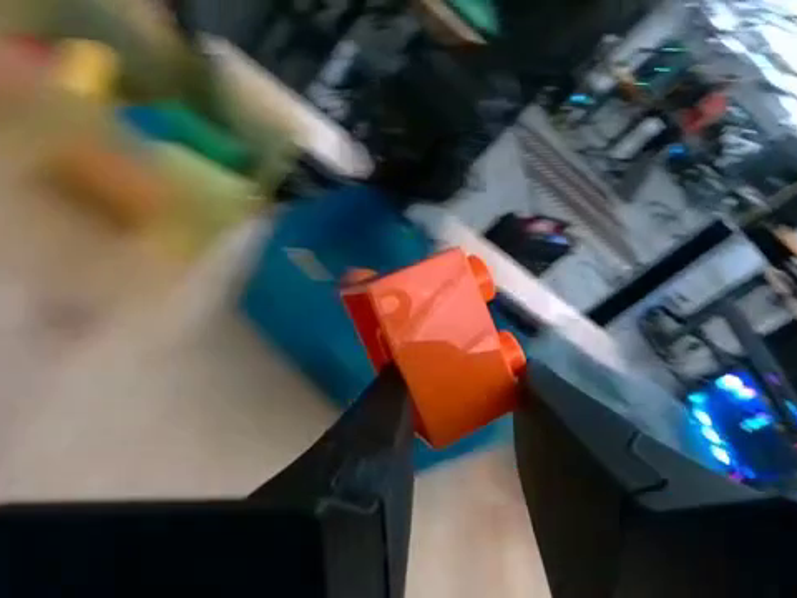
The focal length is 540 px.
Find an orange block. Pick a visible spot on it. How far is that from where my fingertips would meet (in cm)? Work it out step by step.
Where the fingertips would meet: at (451, 390), depth ≈ 10.9 cm
Orange block: at (419, 314), depth ≈ 9.6 cm
Ahead = object depth - fingertip depth = 9.6 - 10.9 = -1.3 cm
Right of the fingertips ≈ -0.7 cm
Down from the fingertips ≈ -1.6 cm
Total distance = √(ahead² + right² + down²) = √((-1.3)² + (-0.7)² + (-1.6)²) = 2.2 cm
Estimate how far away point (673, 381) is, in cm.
340.5
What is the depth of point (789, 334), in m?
3.24
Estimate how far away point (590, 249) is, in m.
3.78
